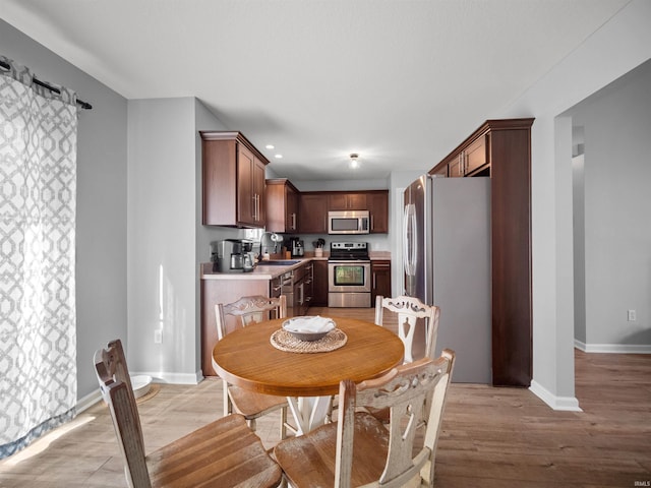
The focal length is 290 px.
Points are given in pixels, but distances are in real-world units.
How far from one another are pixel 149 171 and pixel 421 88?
2.48 m

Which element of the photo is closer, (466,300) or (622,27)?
(622,27)

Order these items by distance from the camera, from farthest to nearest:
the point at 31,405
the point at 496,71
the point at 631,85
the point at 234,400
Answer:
the point at 631,85 > the point at 496,71 > the point at 31,405 > the point at 234,400

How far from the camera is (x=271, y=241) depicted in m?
5.29

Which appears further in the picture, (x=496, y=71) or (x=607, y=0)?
(x=496, y=71)

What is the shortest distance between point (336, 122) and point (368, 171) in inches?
88.8

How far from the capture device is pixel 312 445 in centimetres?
104

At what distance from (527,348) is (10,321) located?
3601 millimetres

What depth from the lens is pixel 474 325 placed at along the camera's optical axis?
8.11 ft

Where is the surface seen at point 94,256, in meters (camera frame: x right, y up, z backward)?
(-1.80, -0.10, -2.22)

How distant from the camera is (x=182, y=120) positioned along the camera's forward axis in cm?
253

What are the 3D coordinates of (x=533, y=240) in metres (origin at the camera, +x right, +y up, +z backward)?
(1.73, 0.03, -2.37)

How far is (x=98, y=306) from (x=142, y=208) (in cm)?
87

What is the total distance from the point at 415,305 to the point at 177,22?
2.21 metres

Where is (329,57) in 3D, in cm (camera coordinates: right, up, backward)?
(2, 130, -199)

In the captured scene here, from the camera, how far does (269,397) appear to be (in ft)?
4.65

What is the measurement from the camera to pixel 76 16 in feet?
5.37

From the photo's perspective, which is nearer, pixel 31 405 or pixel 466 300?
pixel 31 405

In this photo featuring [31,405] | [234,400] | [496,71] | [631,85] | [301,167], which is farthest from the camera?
[301,167]

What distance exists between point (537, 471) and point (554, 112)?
2.35 metres

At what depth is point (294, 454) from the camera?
3.30ft

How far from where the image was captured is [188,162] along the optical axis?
8.27 ft

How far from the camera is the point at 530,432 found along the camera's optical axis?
6.05 feet
